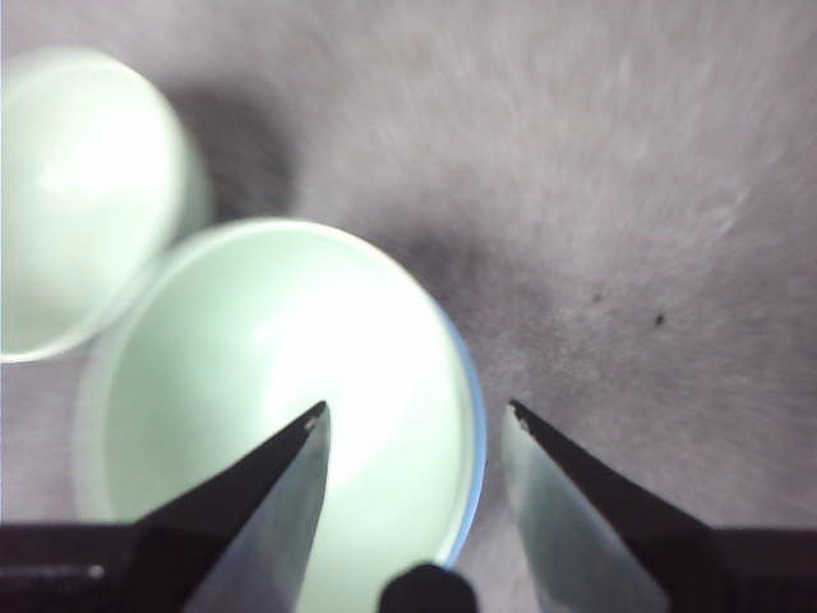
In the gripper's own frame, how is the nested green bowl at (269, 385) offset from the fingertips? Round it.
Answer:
Left: 6cm, then down: 5cm, then forward: 10cm
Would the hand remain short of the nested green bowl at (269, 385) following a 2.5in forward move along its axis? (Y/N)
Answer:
Y
